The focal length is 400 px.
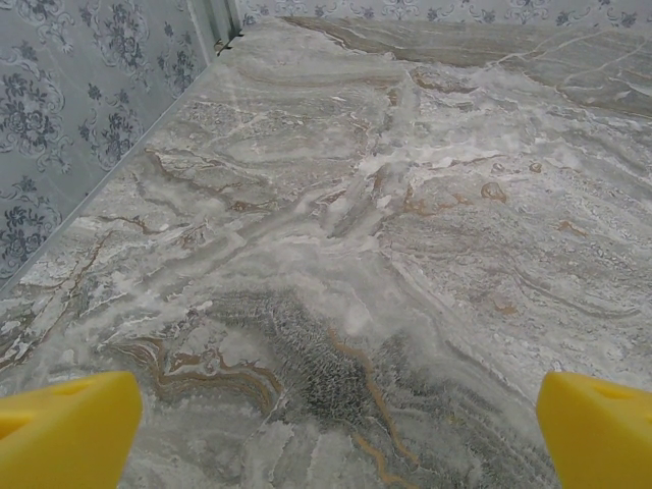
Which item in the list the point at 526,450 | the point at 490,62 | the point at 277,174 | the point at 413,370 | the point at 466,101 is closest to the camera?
the point at 526,450

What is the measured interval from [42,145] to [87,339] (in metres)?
0.18

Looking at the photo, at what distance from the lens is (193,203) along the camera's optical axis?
23.8cm

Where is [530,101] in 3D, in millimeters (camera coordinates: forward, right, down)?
(275, 138, -100)

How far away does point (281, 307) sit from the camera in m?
0.19

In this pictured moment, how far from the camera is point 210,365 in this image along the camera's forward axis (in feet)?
0.56

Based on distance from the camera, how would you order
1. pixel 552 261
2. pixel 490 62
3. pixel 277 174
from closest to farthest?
1. pixel 552 261
2. pixel 277 174
3. pixel 490 62

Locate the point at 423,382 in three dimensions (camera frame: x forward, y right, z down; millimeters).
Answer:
(159, 37, 55)

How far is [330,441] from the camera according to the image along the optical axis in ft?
0.49

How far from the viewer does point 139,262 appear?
0.21m

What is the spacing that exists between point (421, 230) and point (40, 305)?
7.79 inches

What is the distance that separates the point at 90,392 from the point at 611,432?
97 mm

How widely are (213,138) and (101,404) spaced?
228 mm

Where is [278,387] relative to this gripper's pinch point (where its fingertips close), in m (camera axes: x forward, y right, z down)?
(0.070, -0.023, 0.023)

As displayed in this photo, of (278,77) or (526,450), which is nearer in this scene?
(526,450)

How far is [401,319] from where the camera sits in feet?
0.58

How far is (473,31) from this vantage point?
349mm

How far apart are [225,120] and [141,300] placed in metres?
0.15

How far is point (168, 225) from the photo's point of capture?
22.8 centimetres

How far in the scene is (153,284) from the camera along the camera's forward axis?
0.661ft

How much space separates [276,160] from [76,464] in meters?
0.21

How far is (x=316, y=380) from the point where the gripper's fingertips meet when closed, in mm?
74

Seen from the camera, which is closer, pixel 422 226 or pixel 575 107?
pixel 422 226

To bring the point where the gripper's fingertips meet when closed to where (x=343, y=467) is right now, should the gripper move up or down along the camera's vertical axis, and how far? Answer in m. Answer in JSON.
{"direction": "down", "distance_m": 0.045}

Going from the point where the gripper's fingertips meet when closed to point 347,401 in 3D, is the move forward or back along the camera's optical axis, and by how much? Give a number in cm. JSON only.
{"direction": "forward", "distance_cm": 6.4}

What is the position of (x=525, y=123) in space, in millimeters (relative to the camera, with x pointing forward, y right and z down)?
(259, 127, -79)

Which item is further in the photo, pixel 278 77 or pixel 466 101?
pixel 278 77
